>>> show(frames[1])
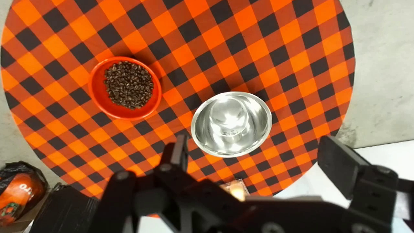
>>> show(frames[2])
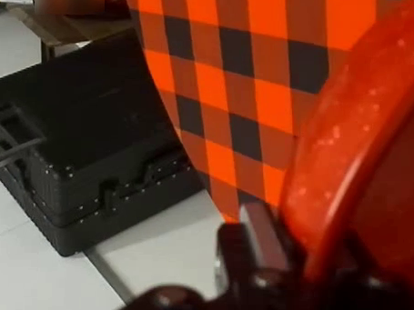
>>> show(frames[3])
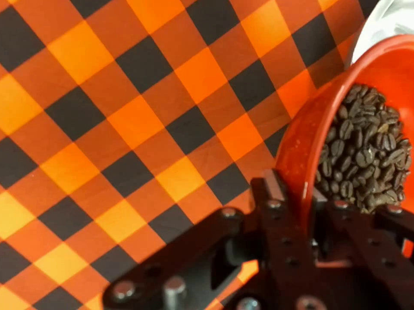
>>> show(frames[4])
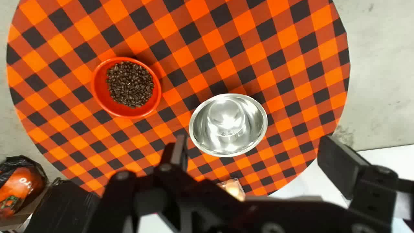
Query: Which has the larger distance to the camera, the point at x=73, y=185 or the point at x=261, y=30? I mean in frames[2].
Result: the point at x=73, y=185
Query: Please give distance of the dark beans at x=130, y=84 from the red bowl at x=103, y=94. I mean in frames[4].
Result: 75mm
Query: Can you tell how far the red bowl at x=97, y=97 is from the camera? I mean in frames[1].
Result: 581mm
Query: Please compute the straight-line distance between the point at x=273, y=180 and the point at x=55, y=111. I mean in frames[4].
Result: 715mm
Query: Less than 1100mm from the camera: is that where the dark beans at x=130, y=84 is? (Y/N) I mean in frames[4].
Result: Y
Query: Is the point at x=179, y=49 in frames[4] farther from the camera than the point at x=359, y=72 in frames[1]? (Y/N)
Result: N
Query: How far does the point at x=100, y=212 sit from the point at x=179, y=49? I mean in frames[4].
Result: 516mm
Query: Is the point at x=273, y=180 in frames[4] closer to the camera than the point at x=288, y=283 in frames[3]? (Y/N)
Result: N
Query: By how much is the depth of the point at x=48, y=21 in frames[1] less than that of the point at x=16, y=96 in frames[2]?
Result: 1107mm
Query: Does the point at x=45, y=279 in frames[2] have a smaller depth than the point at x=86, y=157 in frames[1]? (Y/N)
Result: N
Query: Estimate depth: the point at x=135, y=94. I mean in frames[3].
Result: 313mm
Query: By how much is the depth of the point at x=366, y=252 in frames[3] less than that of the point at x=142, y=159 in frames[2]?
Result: 1520mm
